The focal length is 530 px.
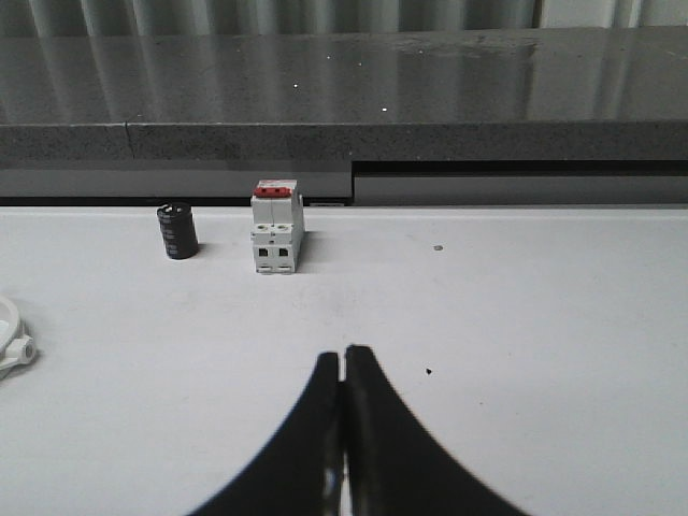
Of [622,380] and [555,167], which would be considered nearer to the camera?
[622,380]

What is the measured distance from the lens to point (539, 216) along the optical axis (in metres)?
0.550

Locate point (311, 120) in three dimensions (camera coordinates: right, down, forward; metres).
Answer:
(-0.030, -0.127, 0.542)

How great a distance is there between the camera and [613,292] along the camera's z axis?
0.431 meters

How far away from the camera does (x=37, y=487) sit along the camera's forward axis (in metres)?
0.291

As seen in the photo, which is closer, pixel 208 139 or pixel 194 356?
pixel 194 356

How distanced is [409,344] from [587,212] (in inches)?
11.35

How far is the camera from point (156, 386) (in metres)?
0.355

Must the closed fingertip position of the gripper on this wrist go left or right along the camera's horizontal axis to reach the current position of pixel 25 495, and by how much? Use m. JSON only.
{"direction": "left", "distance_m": 0.172}

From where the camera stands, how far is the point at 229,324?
0.411 meters

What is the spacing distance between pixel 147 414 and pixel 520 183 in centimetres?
42.3

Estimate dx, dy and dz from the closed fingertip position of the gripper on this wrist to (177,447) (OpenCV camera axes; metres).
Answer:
(-0.098, 0.086, 0.194)

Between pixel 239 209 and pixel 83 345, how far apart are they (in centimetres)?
23.8

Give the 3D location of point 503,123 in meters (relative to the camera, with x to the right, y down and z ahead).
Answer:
(0.158, -0.119, 0.516)

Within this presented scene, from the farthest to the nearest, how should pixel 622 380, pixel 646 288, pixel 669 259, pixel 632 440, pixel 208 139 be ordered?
pixel 208 139 > pixel 669 259 > pixel 646 288 > pixel 622 380 > pixel 632 440

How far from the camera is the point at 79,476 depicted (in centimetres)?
29.6

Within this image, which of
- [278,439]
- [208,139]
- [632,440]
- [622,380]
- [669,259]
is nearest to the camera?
[278,439]

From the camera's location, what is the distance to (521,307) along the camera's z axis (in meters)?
0.418

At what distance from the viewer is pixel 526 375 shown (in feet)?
1.158

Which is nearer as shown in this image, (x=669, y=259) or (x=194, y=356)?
(x=194, y=356)

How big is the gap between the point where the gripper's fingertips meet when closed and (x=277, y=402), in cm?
23.7

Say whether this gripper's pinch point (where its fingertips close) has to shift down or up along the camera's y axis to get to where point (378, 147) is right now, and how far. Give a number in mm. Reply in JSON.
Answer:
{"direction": "up", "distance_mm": 131}

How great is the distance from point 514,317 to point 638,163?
0.259m

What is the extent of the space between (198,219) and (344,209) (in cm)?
15.8

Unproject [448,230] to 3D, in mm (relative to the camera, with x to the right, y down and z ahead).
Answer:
(109, -15, 531)

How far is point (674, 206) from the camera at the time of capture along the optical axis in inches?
22.05

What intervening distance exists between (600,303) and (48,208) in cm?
57.4
